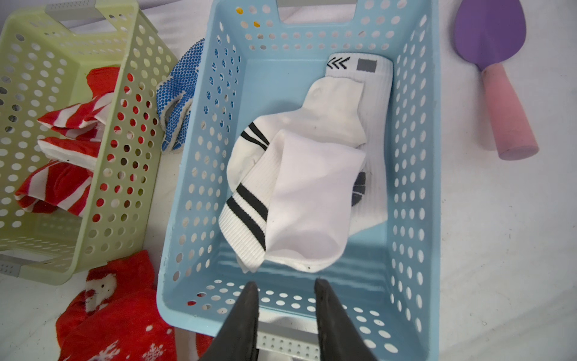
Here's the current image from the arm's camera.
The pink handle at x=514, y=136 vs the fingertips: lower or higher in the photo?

Higher.

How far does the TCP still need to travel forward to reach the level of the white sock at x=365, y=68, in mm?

~206 mm.

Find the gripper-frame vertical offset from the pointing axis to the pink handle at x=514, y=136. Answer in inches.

Up: 1.4 in.

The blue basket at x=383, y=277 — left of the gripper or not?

Nope.

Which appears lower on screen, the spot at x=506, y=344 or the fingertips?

The spot at x=506, y=344.

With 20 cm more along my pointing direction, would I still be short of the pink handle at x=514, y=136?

Nope.

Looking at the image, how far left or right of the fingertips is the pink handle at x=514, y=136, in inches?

Right: 8.3 in.

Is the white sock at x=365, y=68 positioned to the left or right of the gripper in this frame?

Right.

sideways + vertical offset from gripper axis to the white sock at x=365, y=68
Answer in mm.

Right: 93 mm; up: 87 mm.

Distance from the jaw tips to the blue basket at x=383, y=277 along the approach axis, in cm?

~8.6 cm.

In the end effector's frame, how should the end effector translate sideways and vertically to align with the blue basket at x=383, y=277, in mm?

Right: 103 mm; down: 97 mm.

